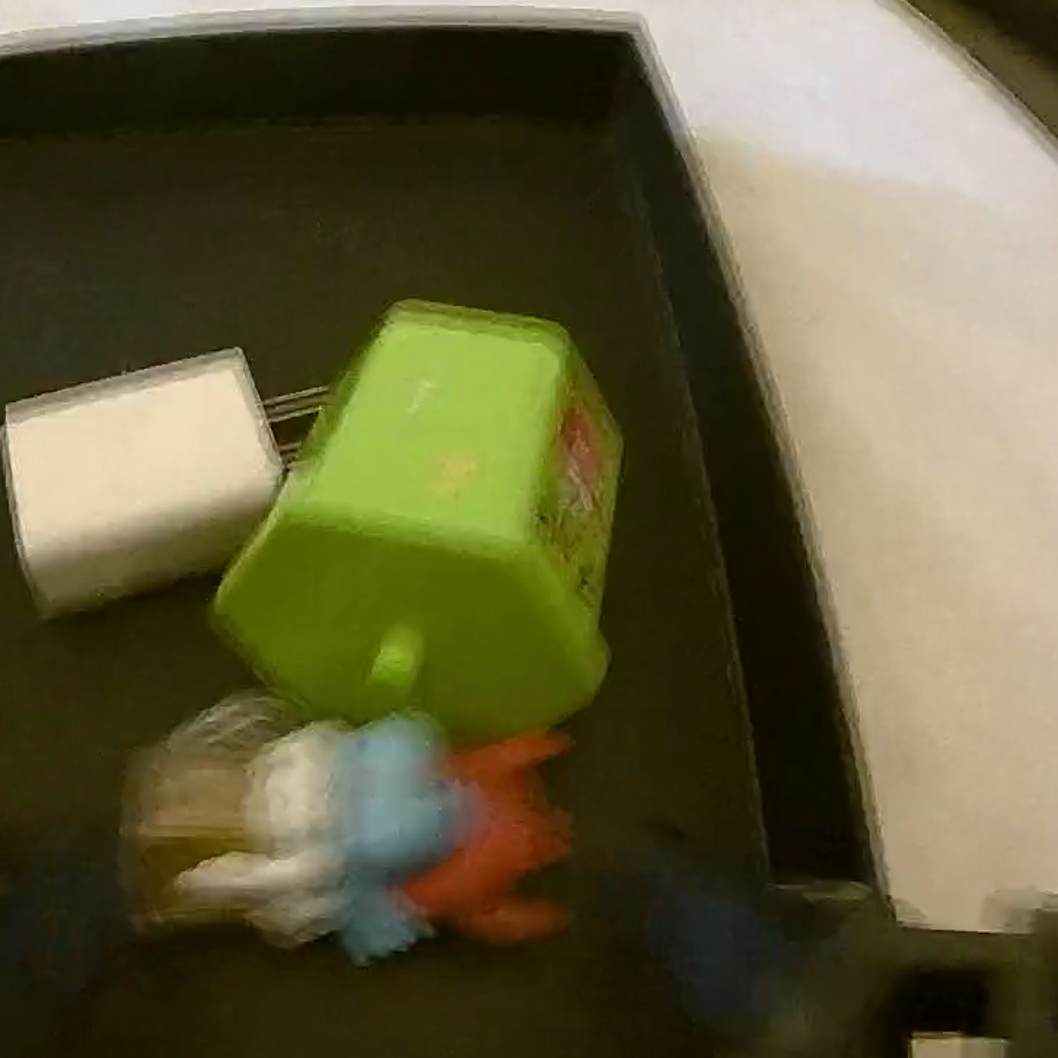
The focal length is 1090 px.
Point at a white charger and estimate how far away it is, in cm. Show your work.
Pixel: (137, 477)
Edges: (13, 515), (274, 445)
Size in pixels = sqrt((274 - 13)^2 + (515 - 445)^2) = 270 px
Actual size: about 4.5 cm
Distance = focal length * actual size / size in pixels = 1090 * 4.5 / 270 = 18.2 cm
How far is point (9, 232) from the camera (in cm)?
25.6
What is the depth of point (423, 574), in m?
0.140
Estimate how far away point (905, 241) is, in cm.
25.2
